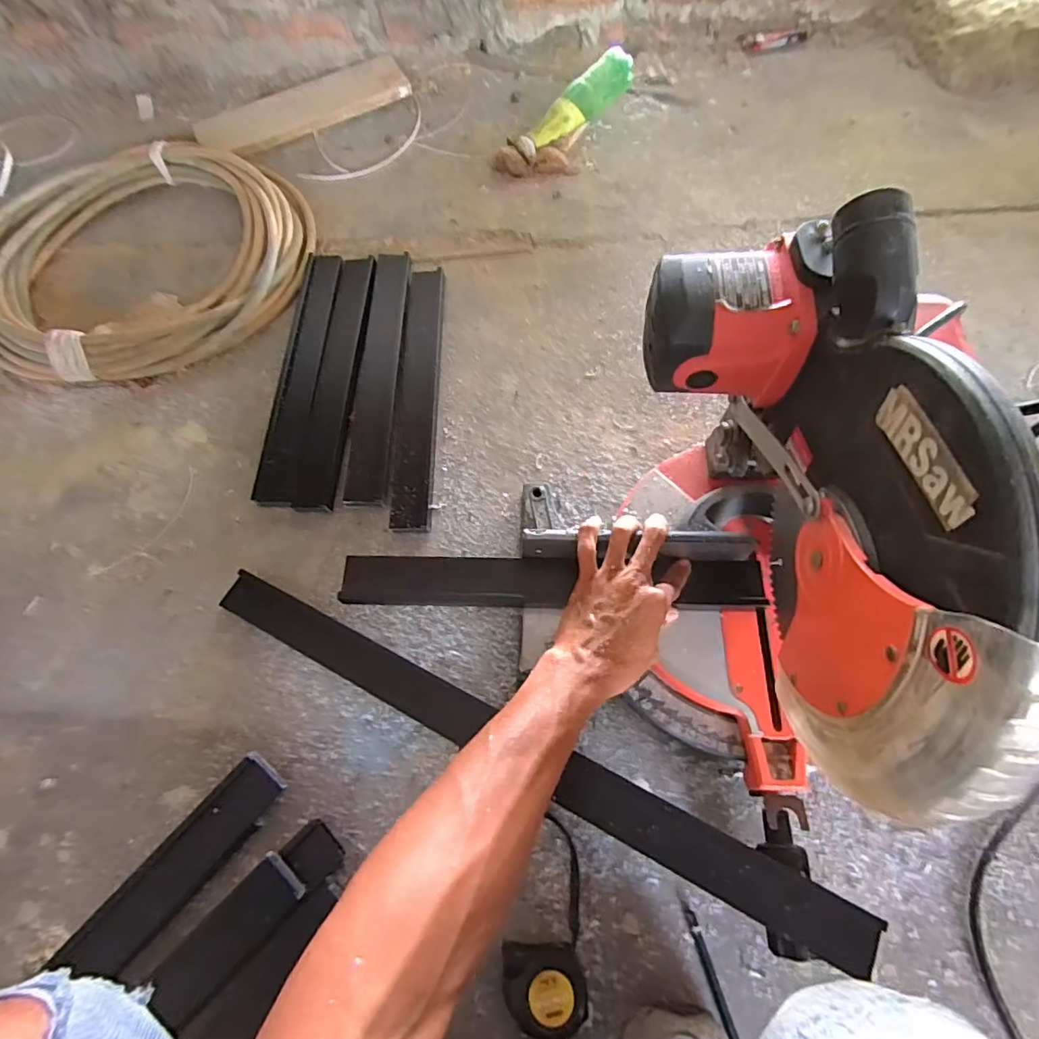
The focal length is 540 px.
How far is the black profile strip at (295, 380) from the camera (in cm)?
70.8
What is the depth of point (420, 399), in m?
0.682
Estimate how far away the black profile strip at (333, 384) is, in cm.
69.5
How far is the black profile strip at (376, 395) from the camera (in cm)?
70.0
